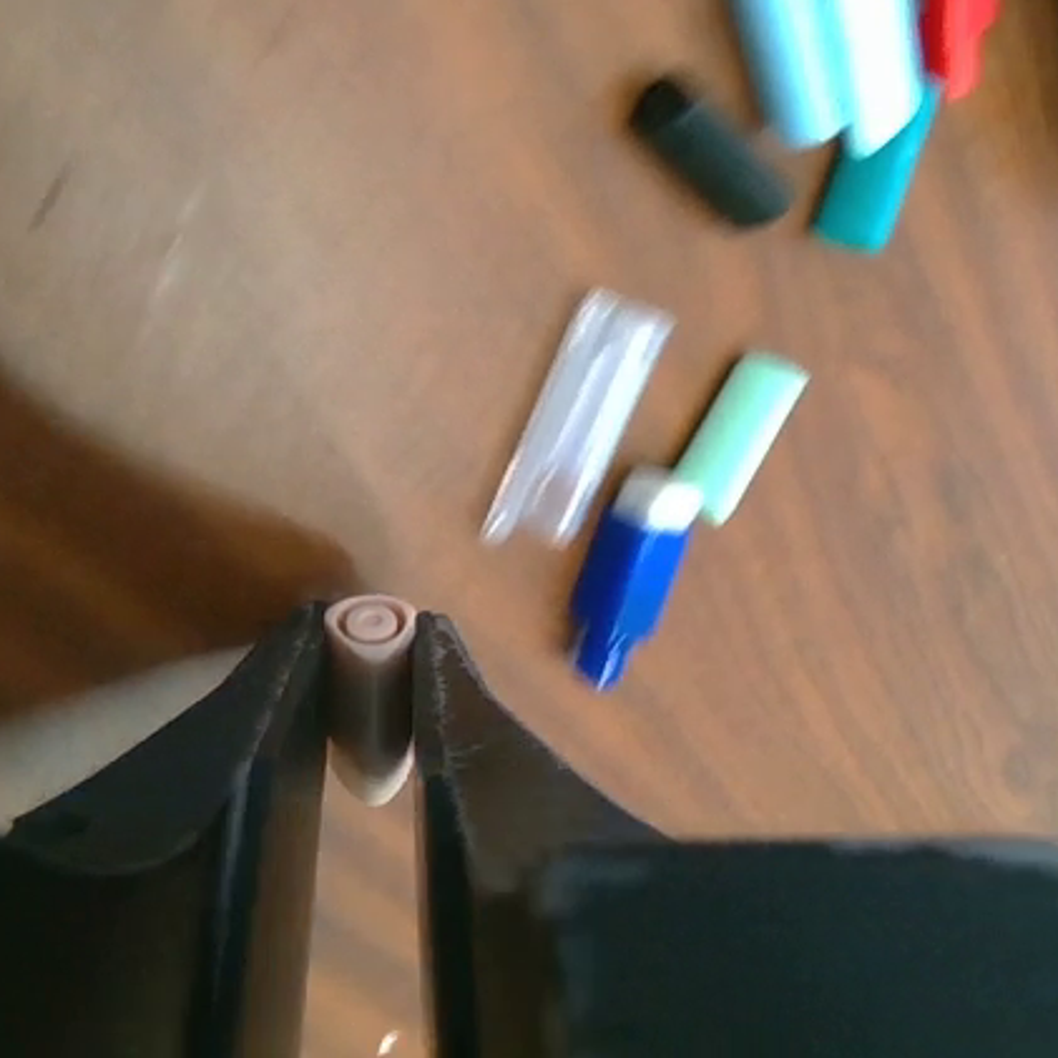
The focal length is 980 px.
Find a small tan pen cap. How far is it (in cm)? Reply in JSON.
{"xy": [370, 689], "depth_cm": 12.9}
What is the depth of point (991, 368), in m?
0.23
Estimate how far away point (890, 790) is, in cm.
28.2
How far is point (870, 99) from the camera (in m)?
0.15
